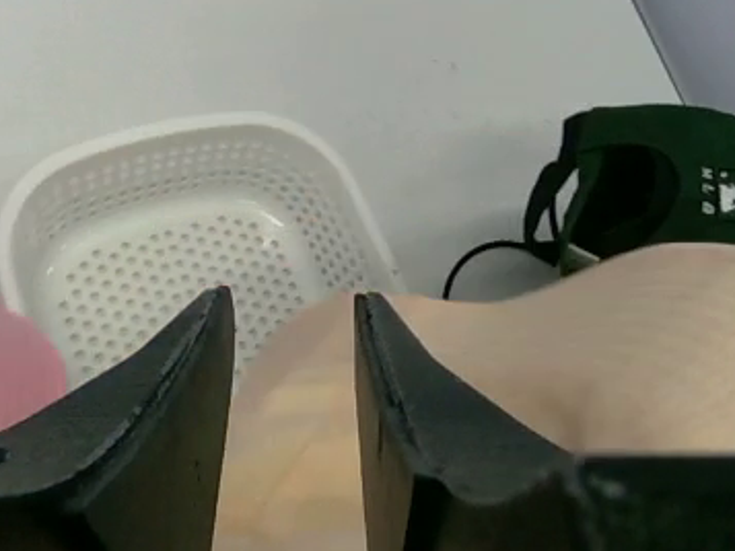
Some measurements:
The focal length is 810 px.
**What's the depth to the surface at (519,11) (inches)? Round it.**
32

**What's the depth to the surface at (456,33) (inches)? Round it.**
30

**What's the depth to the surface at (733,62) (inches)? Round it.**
34

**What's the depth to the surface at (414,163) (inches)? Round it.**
27

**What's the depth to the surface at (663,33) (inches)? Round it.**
36

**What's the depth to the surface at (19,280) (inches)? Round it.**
19

